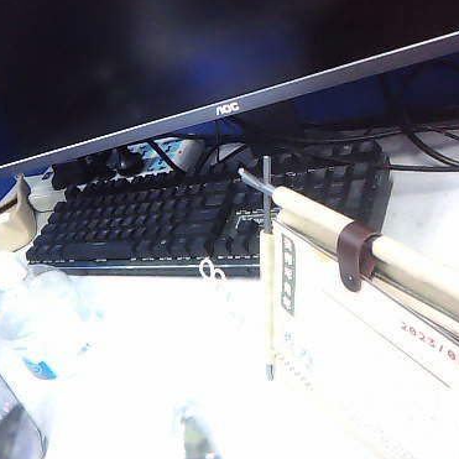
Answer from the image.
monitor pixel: (158, 9)
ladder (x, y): not found
